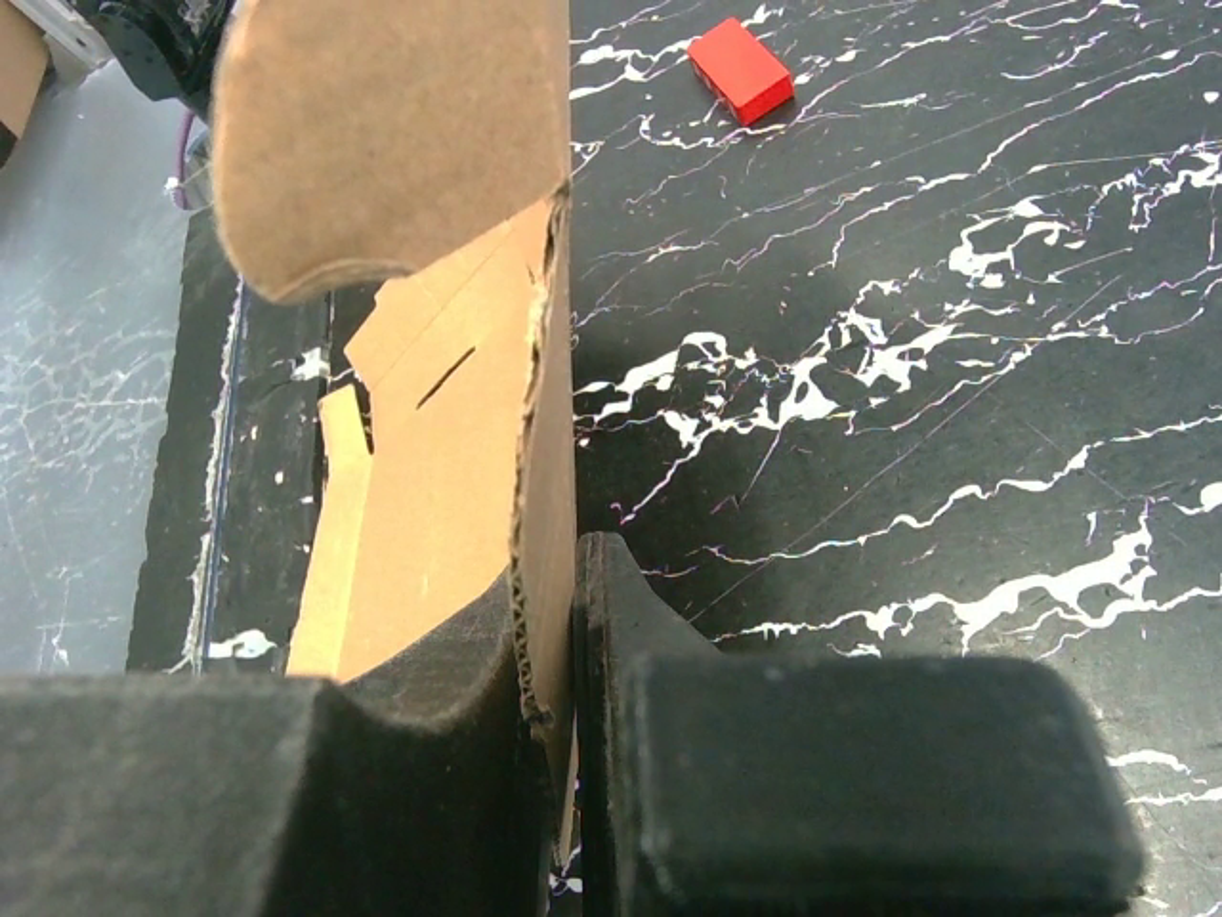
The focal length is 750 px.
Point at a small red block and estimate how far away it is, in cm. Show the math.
Pixel: (736, 65)
Edges: (717, 91), (766, 49)
Span in the image = sqrt((766 - 717)**2 + (91 - 49)**2) = 65 px
Physical span ~ 3.1 cm
Distance = focal length * physical span / span in the image = 750 * 3.1 / 65 = 35.8 cm
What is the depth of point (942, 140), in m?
0.316
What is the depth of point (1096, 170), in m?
0.284
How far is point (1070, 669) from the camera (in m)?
0.228
